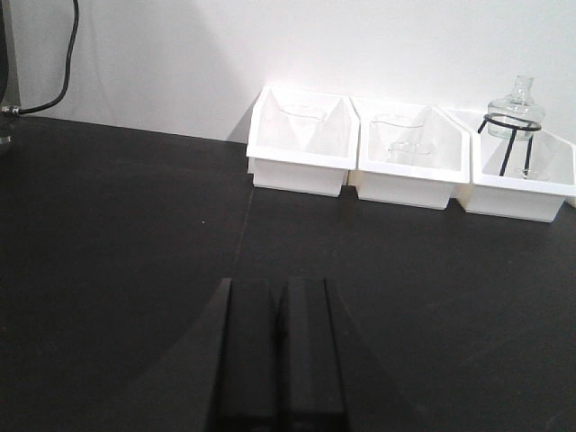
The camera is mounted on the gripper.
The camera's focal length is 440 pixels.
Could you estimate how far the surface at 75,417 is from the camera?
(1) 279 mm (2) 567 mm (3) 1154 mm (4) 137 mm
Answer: 1
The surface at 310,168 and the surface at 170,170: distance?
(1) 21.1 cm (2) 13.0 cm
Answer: 1
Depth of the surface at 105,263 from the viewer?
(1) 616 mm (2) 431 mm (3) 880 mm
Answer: 2
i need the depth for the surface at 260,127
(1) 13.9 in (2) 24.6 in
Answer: 2
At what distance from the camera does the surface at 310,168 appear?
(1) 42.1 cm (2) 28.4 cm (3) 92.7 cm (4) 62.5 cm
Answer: 4
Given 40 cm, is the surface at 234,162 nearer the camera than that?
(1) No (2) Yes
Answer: 1
